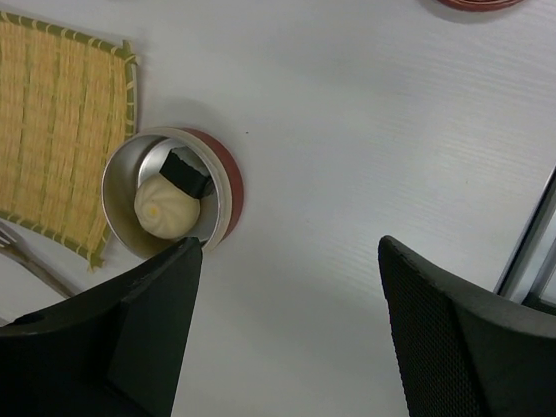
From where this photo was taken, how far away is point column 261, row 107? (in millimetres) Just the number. 333
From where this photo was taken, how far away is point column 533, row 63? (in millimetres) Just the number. 271
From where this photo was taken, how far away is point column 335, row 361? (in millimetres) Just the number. 366
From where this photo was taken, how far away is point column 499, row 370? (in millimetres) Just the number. 63
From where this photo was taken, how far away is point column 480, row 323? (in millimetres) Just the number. 71
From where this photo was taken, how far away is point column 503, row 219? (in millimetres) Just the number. 300
